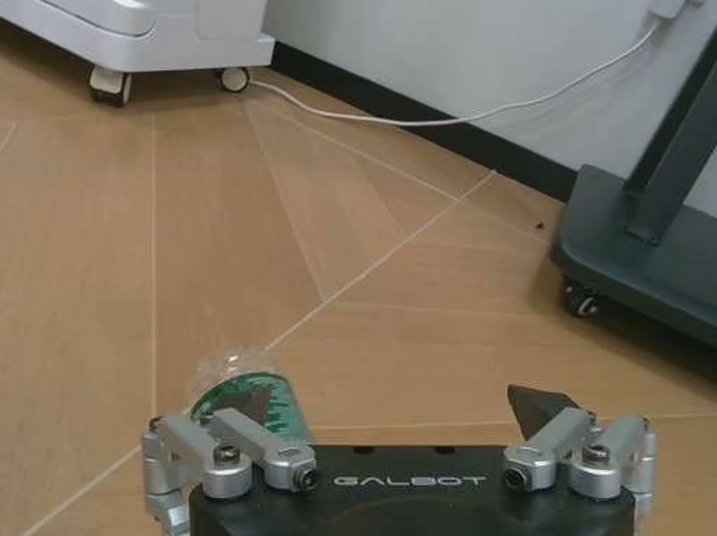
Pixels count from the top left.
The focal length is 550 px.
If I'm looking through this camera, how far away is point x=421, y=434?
Approx. 379mm.
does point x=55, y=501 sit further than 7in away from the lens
Yes.
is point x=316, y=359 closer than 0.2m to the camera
No.
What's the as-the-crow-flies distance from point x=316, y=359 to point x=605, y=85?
Approx. 727mm.
